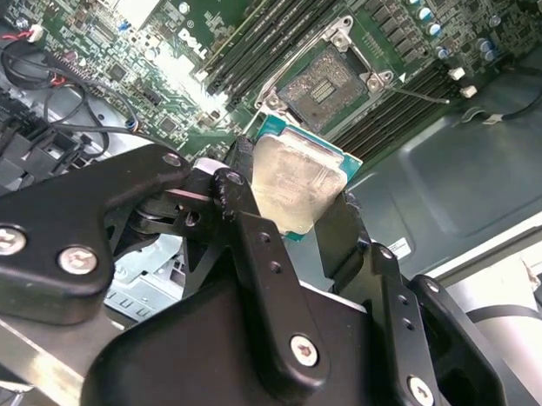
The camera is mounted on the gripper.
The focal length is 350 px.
pixel (281, 154) to pixel (116, 237) depth separation: 2 inches
pixel (458, 369) vs pixel (426, 140) farther: Pixel (426, 140)
distance from camera to pixel (206, 229): 4 inches
